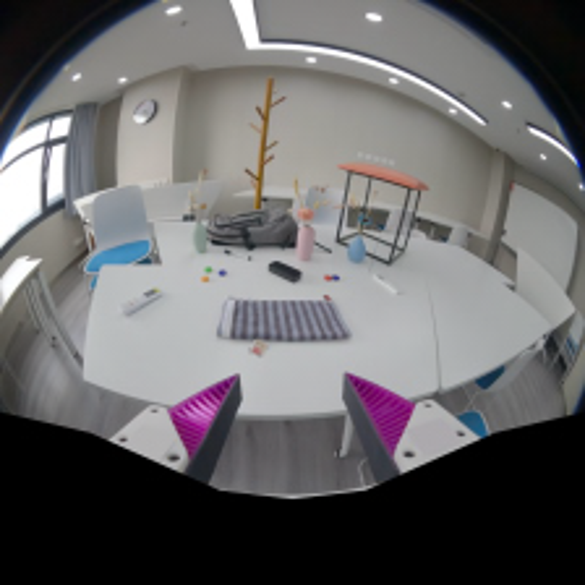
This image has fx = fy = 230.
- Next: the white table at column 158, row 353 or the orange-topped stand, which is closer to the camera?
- The white table.
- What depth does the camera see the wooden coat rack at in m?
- About 1.26 meters.
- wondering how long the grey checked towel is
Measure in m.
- About 0.35 meters.
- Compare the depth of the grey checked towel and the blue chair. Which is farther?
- The blue chair.
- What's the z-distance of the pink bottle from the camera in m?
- About 0.96 meters.
